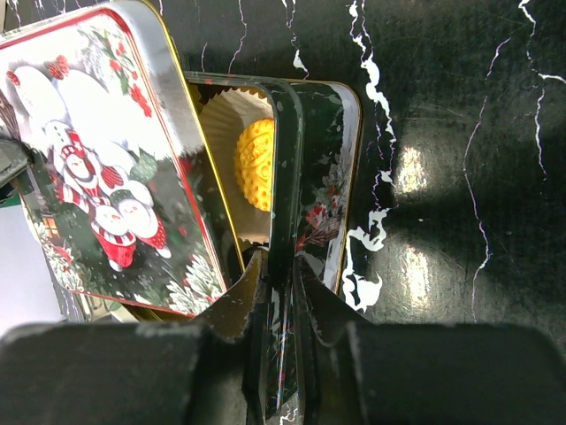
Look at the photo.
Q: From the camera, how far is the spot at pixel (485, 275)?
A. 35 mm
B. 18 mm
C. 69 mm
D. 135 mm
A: D
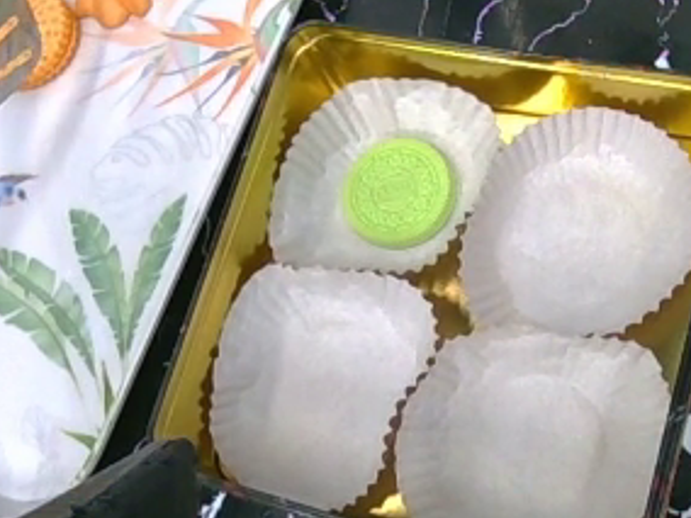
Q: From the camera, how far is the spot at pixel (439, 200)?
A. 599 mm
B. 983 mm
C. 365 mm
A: C
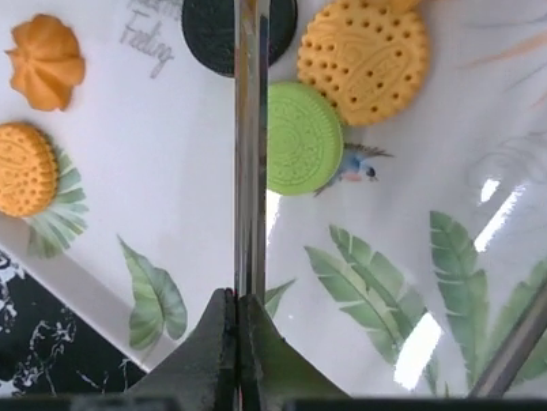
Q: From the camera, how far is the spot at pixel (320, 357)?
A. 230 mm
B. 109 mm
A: A
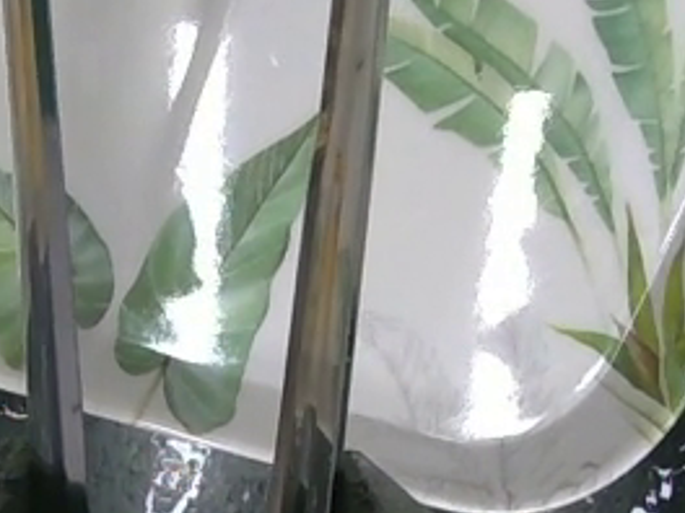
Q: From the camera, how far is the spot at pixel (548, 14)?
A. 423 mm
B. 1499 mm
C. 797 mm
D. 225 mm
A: D
